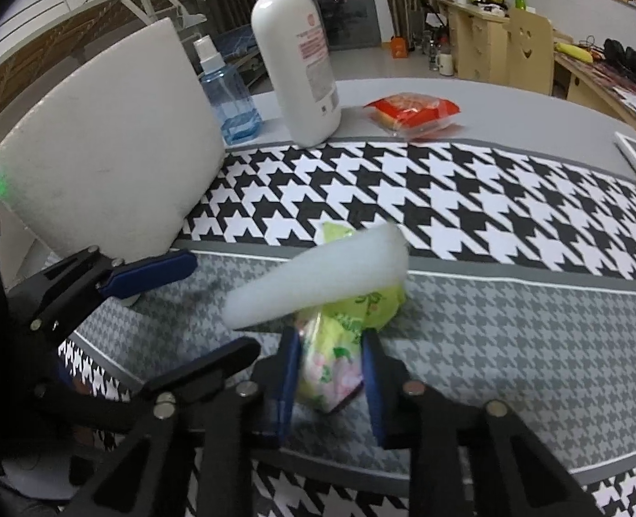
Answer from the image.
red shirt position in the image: Not in view
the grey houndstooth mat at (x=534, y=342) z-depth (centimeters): 10.3
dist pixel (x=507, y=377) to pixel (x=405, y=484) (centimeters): 6.7
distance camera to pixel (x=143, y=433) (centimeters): 5.3
